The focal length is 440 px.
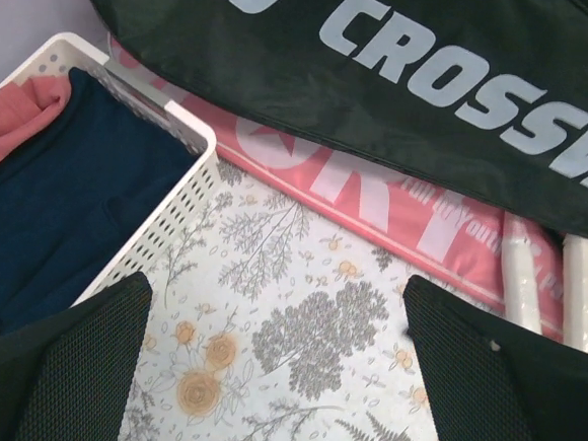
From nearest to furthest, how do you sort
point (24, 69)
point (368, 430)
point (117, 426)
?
point (117, 426) → point (368, 430) → point (24, 69)

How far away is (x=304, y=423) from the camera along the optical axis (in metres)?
0.38

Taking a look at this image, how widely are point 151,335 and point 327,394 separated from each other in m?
0.17

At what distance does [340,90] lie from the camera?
383 millimetres

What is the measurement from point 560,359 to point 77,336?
0.10 m

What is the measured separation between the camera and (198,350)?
40.1 cm

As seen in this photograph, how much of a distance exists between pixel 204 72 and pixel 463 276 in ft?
0.97

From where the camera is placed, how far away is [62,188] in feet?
1.29

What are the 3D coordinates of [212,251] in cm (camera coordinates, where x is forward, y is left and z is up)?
(43.0, 8.1, -3.1)

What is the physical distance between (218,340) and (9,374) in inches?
13.57

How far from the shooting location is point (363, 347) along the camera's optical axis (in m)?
0.40

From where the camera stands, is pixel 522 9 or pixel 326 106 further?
pixel 326 106

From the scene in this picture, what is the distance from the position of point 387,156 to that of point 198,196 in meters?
0.18

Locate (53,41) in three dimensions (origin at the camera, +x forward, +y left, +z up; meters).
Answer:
(0.415, 0.233, 0.173)

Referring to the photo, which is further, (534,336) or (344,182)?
(344,182)

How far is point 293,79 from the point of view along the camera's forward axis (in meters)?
0.38

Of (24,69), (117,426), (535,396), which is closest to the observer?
(535,396)

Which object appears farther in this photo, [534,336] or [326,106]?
[326,106]

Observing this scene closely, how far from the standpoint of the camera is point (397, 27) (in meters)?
0.35

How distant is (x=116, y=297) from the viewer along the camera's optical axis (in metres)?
0.12

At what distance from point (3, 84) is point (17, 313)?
0.21m

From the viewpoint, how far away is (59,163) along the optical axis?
0.40m

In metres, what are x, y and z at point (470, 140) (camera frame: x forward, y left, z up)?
(0.389, -0.156, 0.071)
